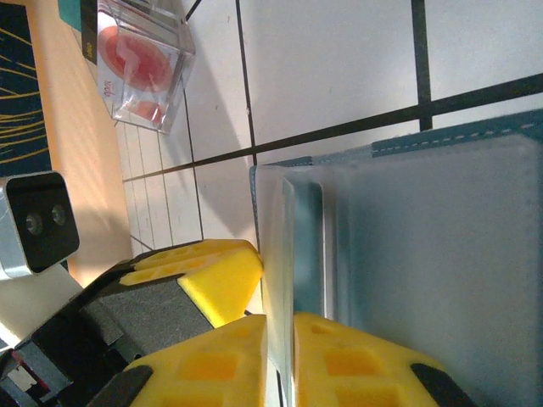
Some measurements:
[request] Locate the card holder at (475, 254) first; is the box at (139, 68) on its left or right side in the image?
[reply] Left.
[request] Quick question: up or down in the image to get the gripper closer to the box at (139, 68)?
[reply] Up.
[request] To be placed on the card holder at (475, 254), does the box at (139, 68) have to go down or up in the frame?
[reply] Down.
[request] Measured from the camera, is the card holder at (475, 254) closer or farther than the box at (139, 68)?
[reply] Closer.
